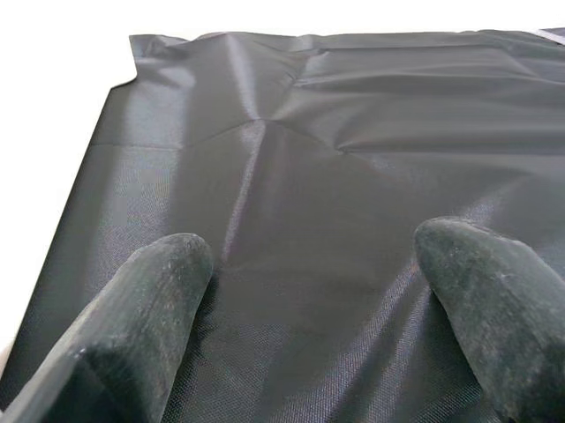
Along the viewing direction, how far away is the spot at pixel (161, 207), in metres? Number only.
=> 0.136
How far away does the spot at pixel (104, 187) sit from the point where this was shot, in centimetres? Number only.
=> 14.3
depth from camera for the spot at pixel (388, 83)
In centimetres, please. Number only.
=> 23.0
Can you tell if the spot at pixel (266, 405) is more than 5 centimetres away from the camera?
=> Yes
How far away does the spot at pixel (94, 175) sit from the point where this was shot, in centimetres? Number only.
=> 14.6
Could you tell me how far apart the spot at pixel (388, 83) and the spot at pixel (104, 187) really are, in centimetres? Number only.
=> 18.0
